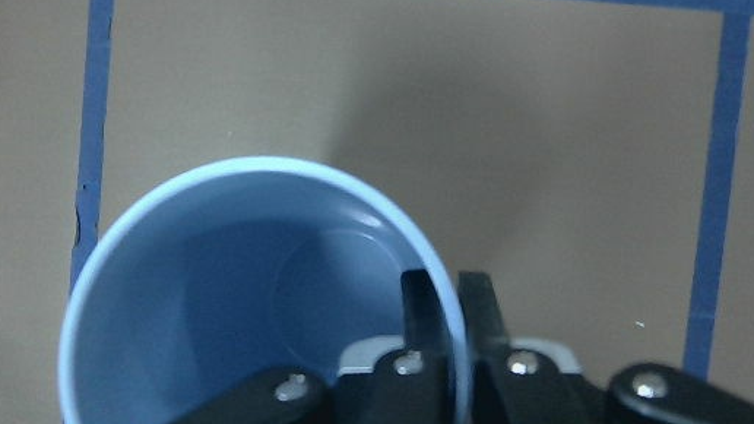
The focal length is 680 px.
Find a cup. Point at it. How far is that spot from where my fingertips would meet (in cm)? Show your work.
Where the fingertips would meet: pixel (448, 318), depth ~ 15.9 cm
Cup: pixel (252, 265), depth ~ 22.4 cm
Ahead = object depth - fingertip depth = 22.4 - 15.9 = 6.5 cm
Right of the fingertips ~ -6.0 cm
Down from the fingertips ~ -0.2 cm
Straight-line distance = sqrt(ahead**2 + right**2 + down**2) = sqrt(6.5**2 + (-6.0)**2 + (-0.2)**2) = 8.8 cm
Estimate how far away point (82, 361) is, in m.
0.159
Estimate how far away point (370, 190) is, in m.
0.158
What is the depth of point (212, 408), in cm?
10.3
